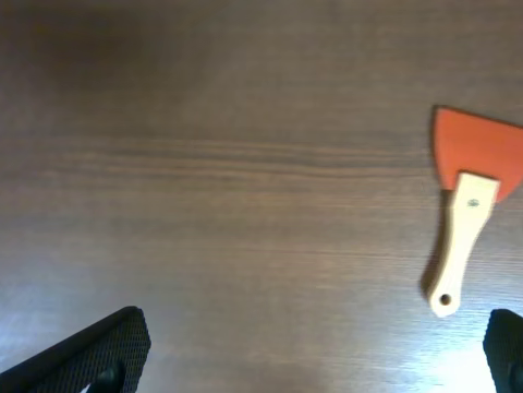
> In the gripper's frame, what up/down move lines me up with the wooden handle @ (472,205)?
Down 66 mm
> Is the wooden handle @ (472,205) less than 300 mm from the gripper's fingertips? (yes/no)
Yes
